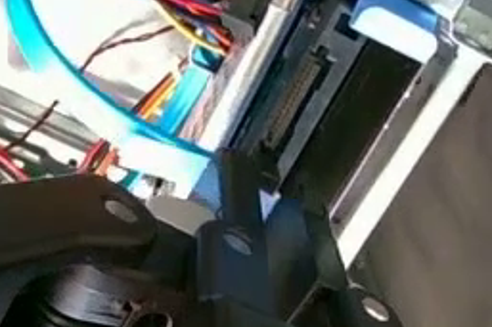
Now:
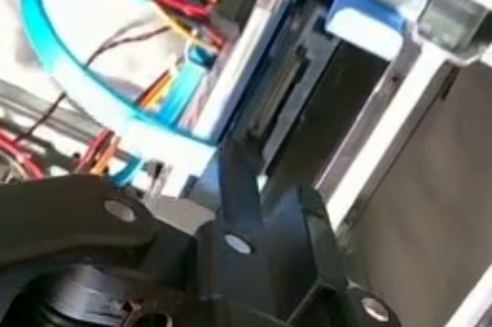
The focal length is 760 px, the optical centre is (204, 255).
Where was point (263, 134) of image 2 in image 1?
[277, 146]
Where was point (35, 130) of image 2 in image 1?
[29, 136]
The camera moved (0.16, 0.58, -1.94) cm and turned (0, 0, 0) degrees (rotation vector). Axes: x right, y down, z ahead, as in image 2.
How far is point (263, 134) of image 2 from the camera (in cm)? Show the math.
Match in image 1: (277, 146)
Lens distortion: small
Without the rotation = (277, 146) rotated by (0, 0, 0) degrees = (277, 146)
Parallax in x = 277 − 263 = 14 px
Pixels from centre = 277 − 204 = 73 px
Depth = (focal length × move right − pixels from centre × move ahead) / parallax = (760 × 0.16 − 73 × (-1.94)) / 14 = (121.6 − (-141.62)) / 14 = 263.22 / 14 = 18.8 cm
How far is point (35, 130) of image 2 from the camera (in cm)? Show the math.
Match in image 1: (29, 136)
Lens distortion: small
Without the rotation = (29, 136) rotated by (0, 0, 0) degrees = (29, 136)
Parallax in x = 29 − 35 = -6 px, too small to triangulate
Depth ≈ 34.8 cm
